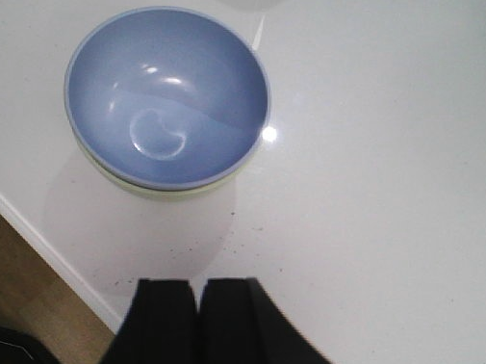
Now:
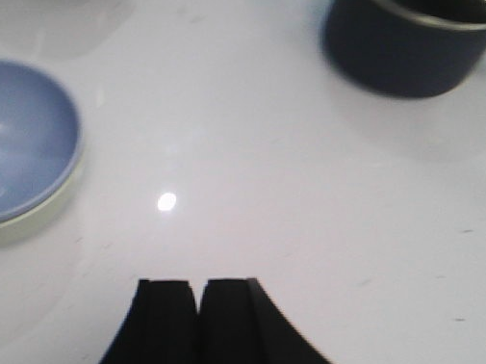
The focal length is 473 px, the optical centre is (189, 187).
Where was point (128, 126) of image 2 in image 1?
[303, 104]
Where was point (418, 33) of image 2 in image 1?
out of view
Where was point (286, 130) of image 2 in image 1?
[478, 152]
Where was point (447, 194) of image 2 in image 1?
out of view
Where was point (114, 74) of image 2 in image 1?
[300, 39]
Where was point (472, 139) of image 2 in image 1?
out of view
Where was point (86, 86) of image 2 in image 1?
[268, 47]
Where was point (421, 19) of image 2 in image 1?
out of view
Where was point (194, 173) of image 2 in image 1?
[362, 176]
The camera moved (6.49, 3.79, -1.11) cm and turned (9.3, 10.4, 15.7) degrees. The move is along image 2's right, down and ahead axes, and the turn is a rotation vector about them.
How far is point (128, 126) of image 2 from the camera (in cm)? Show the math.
In image 1: (303, 104)
Lens distortion: small
Without the rotation = (303, 104) rotated by (-9.3, -10.4, -15.7) degrees = (199, 167)
Disparity in x = 199 - 128 = 71 px
Pixels from centre = 199 - 189 = 10 px
Depth = (focal length * move right - pixels from centre * move ahead) / disparity = (473 * 6.49 - 10 * (-1.11)) / 71 = (3069.77 - (-11.1)) / 71 = 3080.87 / 71 = 43.4 cm
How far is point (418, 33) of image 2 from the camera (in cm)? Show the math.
In image 1: out of view, so can't triangulate
Estimated depth: about 40.9 cm
